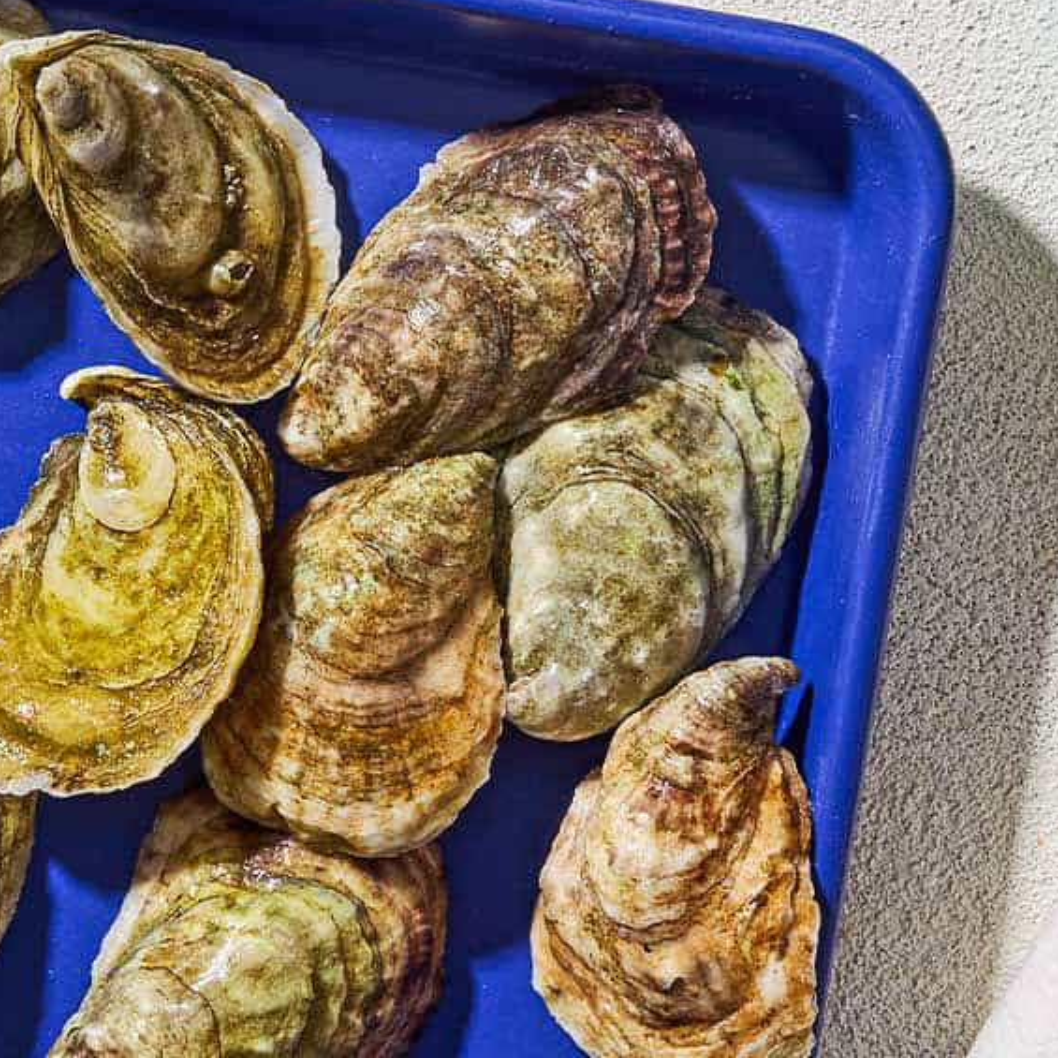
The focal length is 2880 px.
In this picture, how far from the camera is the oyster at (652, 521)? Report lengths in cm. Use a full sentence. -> The camera is separated from the oyster at (652, 521) by 45 cm.
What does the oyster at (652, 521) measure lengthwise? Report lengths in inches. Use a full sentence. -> The length of the oyster at (652, 521) is about 3 in.
